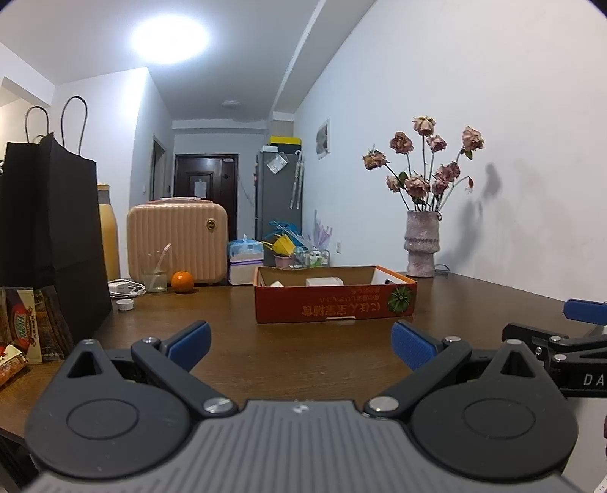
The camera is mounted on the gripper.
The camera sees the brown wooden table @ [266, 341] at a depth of 432 mm.
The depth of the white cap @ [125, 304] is 517 mm.
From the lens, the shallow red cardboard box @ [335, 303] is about 524 mm away.
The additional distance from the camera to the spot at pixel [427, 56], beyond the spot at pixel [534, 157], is 415 mm.
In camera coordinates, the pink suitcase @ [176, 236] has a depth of 735 mm.
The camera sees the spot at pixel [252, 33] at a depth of 2035 mm.
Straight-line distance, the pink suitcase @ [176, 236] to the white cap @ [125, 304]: 270 mm.
